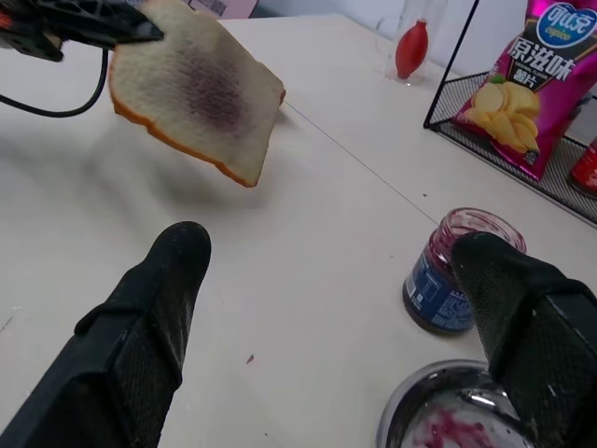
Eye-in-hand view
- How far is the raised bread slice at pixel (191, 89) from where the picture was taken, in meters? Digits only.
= 0.302
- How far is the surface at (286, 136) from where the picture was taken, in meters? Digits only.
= 0.456
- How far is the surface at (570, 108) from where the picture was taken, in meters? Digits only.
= 0.418
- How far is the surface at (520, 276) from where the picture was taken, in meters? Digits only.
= 0.074
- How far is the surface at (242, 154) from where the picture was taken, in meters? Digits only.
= 0.332
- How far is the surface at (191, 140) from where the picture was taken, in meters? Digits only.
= 0.300
